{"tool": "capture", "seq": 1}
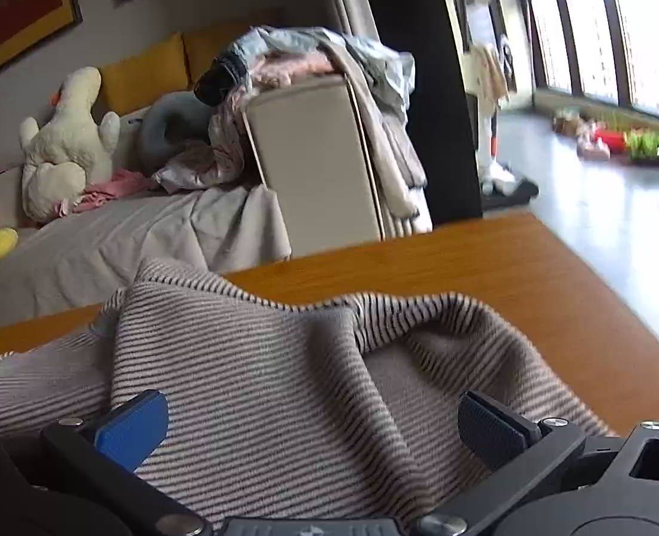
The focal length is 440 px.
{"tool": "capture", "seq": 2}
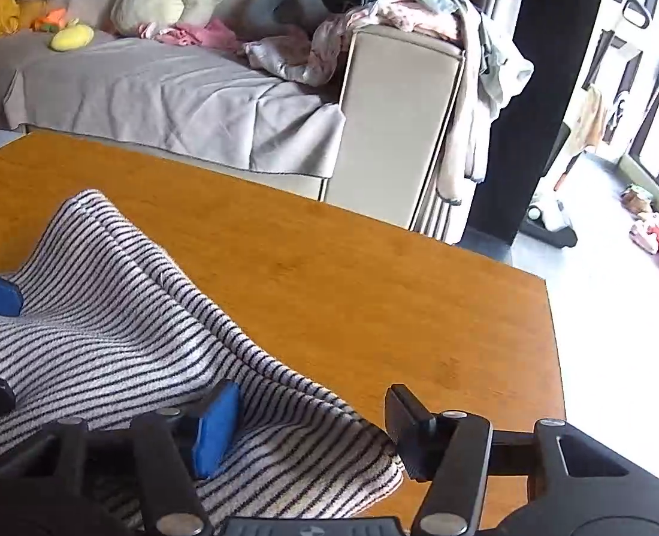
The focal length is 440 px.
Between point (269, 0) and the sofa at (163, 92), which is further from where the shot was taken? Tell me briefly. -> Comparing the sofa at (163, 92) with point (269, 0), the object at greater depth is point (269, 0).
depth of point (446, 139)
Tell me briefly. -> Point (446, 139) is at a depth of 100cm.
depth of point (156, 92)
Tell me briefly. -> Point (156, 92) has a depth from the camera of 106cm.
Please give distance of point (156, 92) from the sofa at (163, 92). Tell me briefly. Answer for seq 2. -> The Euclidean distance from point (156, 92) to the sofa at (163, 92) measures 2cm.
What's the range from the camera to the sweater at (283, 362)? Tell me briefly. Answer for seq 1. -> The estimated depth of the sweater at (283, 362) from the camera is 20cm.
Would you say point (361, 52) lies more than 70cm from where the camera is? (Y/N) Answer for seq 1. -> Y.
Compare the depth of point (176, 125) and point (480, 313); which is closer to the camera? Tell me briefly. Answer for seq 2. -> For point (176, 125) versus point (480, 313), closer to the camera is point (480, 313).
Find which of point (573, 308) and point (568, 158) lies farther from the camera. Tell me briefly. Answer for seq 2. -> Comparing point (573, 308) with point (568, 158), the object at greater depth is point (568, 158).
